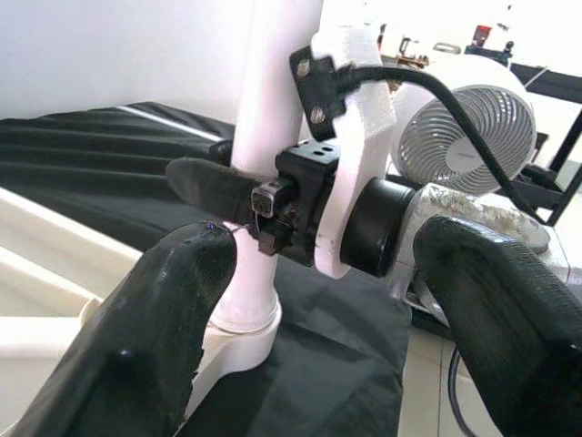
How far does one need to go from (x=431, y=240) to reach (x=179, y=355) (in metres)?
0.06

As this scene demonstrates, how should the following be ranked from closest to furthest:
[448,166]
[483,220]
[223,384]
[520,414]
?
[520,414] → [483,220] → [223,384] → [448,166]

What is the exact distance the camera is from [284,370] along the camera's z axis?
0.32m

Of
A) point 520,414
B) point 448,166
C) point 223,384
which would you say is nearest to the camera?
point 520,414

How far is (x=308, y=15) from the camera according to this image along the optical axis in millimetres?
167

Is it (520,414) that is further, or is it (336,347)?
(336,347)

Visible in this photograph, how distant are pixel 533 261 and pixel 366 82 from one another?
10.5 centimetres

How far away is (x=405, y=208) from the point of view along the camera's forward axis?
0.16m

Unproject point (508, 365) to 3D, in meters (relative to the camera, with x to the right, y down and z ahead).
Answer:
(0.039, 0.027, 0.066)

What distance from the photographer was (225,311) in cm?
28.4

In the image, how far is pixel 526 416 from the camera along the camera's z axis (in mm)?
63

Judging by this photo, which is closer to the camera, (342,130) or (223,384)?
(342,130)

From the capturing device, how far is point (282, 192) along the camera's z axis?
163 millimetres

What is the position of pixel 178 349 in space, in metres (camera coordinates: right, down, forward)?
(-0.021, 0.024, 0.066)

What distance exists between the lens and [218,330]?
289mm

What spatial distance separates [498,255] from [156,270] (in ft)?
0.21

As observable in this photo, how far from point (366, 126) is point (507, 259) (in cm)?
9.6

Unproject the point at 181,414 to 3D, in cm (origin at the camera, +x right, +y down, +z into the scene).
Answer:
(-2.1, 3.7, 6.9)

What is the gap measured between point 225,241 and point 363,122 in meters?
0.09

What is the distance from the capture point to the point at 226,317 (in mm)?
286

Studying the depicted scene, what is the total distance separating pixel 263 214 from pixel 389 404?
24.0 cm

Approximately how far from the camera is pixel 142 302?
6.2 cm

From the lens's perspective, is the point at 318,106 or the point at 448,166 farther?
the point at 448,166
